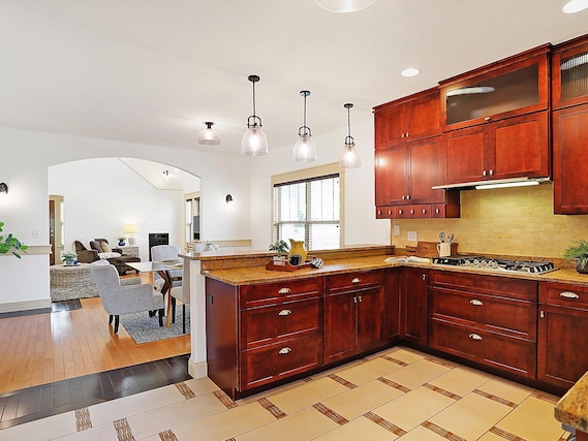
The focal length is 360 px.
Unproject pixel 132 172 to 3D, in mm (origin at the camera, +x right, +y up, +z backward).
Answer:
(-5295, 1564, -11916)

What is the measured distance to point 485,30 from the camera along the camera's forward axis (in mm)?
2504

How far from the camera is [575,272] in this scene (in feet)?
9.20

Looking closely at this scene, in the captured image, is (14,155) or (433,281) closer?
(433,281)

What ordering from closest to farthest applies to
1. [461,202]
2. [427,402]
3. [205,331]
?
[427,402] → [205,331] → [461,202]

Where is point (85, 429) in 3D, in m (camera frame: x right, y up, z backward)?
(-1.34, -1.34, -2.33)

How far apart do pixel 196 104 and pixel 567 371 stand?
4217mm

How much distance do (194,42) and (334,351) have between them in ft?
8.88

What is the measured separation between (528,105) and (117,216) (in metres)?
11.6

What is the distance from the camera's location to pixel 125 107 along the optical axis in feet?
13.9

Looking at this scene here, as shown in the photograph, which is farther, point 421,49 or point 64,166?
point 64,166

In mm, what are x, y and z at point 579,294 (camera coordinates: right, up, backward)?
(1996, -520, -2466)

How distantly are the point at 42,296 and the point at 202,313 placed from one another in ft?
12.9

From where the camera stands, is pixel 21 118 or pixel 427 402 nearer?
pixel 427 402

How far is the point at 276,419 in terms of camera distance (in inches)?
94.6

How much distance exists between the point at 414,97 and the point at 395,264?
1.79 m

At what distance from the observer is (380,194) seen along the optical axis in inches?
165

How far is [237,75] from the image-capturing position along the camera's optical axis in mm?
3297

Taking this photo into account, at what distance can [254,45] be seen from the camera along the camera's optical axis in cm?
272

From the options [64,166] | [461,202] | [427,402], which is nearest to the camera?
[427,402]

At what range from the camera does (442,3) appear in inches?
86.1

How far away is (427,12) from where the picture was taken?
2.29m

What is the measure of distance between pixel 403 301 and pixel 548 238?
1.41 meters
